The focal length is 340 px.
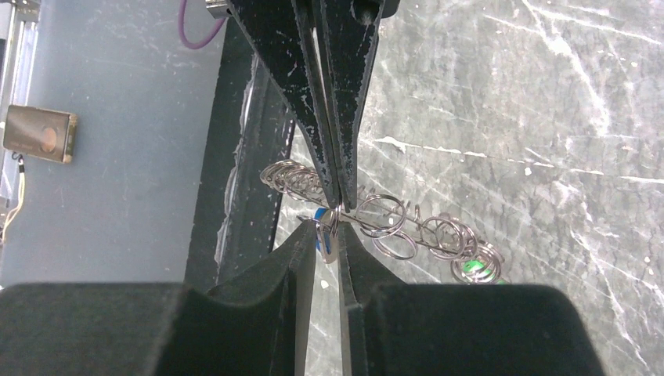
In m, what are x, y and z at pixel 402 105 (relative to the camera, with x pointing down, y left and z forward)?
(-0.088, -0.070, 0.367)

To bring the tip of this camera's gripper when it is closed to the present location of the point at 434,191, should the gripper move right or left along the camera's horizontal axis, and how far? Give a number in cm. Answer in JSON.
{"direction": "right", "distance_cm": 10.6}

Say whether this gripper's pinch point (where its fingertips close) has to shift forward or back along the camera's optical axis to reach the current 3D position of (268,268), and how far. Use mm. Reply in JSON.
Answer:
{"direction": "back", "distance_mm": 58}

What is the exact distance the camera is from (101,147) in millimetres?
506

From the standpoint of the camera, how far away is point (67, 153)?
51.8cm

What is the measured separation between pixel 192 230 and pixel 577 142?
0.448 meters

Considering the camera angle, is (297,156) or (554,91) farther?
(297,156)

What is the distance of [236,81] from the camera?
430mm

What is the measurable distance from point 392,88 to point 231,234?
0.263 metres

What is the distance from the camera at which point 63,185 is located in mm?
531

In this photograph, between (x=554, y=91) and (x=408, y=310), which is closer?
(x=408, y=310)

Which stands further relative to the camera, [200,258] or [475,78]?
[200,258]

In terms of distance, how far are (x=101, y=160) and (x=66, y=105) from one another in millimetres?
120

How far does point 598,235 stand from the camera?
0.307m

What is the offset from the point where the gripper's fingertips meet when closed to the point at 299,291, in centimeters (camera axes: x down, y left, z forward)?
(1.0, 0.5, -5.6)

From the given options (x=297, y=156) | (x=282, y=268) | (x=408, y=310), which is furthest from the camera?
(x=297, y=156)

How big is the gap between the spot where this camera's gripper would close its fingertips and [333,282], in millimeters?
254

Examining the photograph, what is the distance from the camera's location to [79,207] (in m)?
0.518

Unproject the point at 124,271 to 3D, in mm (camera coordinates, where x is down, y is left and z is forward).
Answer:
(122, 308, 485)

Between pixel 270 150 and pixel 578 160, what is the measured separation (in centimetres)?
32.4

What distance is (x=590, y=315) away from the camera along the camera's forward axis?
0.307 meters

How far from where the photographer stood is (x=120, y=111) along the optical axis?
0.495 metres

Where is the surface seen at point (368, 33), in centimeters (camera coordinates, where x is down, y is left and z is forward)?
(-4.3, -0.9, 9.5)

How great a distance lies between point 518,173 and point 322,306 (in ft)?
0.832

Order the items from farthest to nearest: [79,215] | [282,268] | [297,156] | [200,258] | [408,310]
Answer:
[79,215]
[200,258]
[297,156]
[282,268]
[408,310]

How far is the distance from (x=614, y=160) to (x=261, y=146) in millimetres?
364

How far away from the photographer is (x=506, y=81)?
1.101ft
